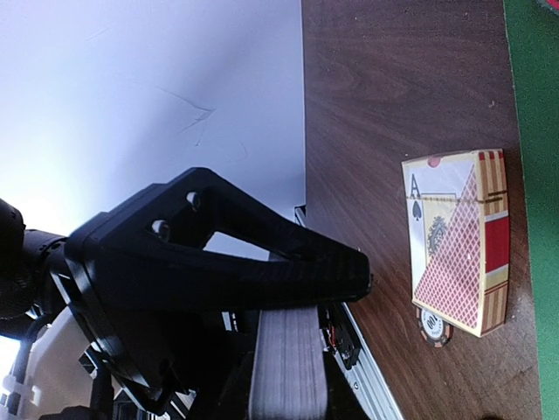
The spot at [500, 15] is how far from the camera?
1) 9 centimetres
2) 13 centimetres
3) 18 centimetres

1)

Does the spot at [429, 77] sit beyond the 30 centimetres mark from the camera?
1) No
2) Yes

1)

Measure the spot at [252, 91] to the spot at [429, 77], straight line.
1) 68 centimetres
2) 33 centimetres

2)

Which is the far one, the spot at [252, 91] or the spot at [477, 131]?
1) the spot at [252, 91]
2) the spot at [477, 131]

1)

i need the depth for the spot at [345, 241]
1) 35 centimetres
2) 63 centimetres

1)

